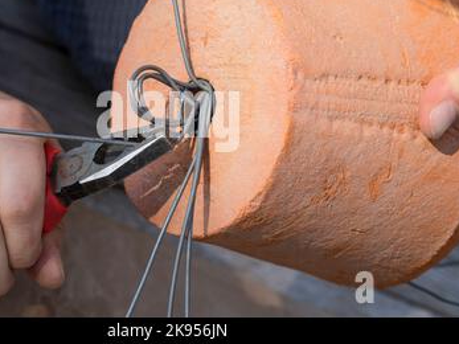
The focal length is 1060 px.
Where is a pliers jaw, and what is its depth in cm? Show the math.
Position in the image: (106, 163)
Opposite edges: (53, 184), (177, 138)
Size in pixels = √((177 − 53)² + (184 − 138)²) = 132 px
Real size ≈ 6.0 cm
Distance from the camera = focal length × real size ÷ size in pixels = 1060 × 6.0 ÷ 132 = 48.2 cm
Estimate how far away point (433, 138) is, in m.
0.478
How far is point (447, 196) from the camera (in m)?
0.488
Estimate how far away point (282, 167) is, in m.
0.450
